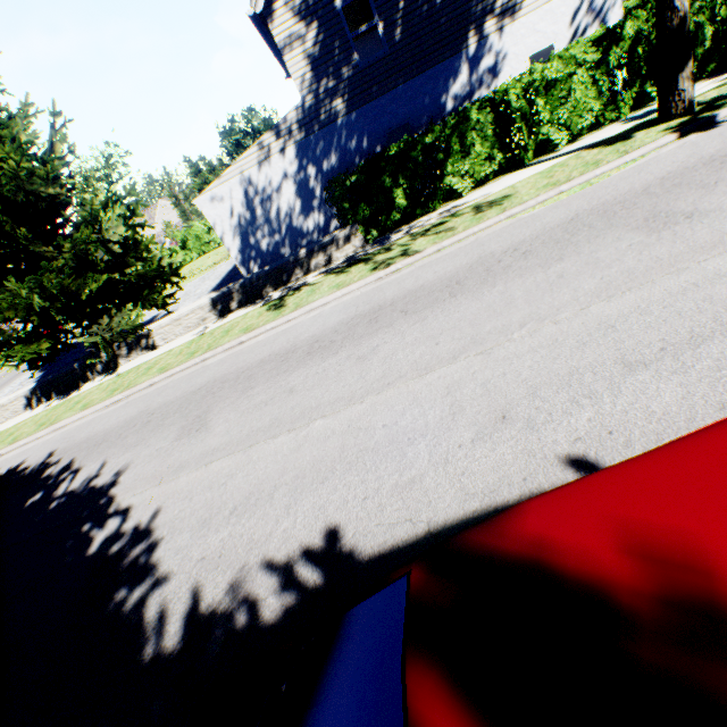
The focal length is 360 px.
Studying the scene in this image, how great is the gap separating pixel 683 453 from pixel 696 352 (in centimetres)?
296

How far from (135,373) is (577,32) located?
17.4 meters

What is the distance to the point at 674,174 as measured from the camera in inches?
245

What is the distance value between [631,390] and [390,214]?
32.7 ft

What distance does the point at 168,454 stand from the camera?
5.98 meters

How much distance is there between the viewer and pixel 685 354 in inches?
128

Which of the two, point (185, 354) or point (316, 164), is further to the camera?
point (316, 164)

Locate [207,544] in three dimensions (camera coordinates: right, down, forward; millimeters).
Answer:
(-1690, 1961, 3934)

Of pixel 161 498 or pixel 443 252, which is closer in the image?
pixel 161 498

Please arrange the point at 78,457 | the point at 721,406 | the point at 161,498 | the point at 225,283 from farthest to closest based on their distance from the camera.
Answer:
the point at 225,283 → the point at 78,457 → the point at 161,498 → the point at 721,406

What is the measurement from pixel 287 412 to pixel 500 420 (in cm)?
309

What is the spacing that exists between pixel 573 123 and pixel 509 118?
1.71m

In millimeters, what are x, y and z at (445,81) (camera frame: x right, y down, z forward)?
(2712, -9294, 11969)

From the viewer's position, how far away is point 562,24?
11.4 metres

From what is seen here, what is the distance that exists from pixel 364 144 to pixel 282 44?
367cm

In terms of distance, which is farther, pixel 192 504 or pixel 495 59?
pixel 495 59

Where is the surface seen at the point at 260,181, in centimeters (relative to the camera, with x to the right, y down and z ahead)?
(-370, -656, 1309)

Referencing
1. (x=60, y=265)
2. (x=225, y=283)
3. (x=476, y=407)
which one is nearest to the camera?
(x=476, y=407)

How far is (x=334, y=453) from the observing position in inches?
166

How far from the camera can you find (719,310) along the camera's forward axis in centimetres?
347

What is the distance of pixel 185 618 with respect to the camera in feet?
10.8

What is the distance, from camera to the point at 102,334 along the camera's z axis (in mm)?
11234

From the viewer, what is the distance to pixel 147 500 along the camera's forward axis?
5152 millimetres
